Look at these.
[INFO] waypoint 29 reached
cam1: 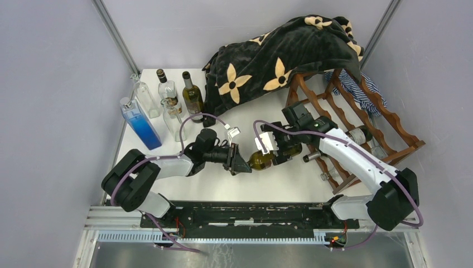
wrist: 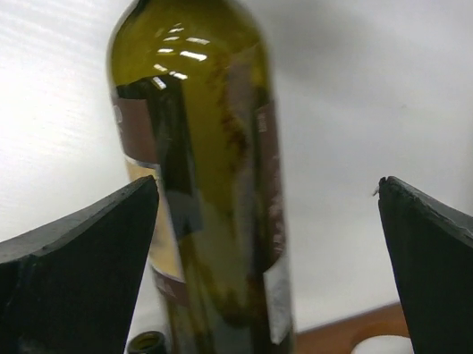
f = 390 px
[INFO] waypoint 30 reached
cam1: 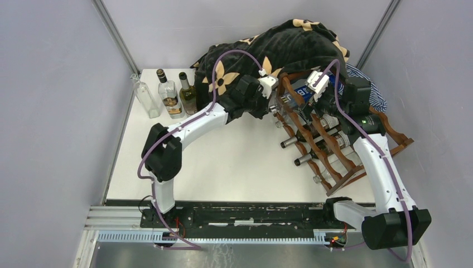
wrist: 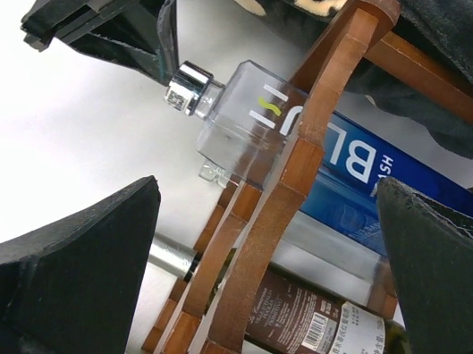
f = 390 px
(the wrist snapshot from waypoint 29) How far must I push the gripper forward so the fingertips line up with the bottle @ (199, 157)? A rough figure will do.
11 millimetres
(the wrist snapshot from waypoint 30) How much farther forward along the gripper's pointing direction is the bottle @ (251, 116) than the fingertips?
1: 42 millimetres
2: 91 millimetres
2
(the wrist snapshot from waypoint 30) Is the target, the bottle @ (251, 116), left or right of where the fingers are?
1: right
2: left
2
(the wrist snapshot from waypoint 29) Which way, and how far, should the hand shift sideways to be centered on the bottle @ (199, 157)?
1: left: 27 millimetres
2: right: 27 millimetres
1
